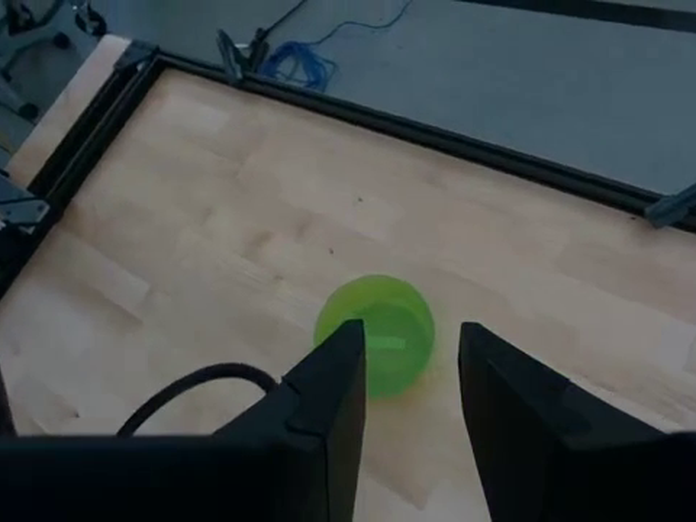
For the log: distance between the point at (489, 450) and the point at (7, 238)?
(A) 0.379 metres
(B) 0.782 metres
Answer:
B
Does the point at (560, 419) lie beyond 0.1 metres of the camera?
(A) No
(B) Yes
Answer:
A
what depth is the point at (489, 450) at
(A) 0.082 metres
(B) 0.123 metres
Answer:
A
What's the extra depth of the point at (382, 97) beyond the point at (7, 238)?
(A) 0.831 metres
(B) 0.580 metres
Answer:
A
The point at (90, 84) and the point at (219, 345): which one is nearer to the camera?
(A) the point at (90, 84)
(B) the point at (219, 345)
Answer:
B
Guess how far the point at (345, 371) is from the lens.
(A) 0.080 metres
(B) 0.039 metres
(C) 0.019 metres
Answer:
A
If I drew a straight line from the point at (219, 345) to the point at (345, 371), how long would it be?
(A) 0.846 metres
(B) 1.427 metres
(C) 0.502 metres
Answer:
C
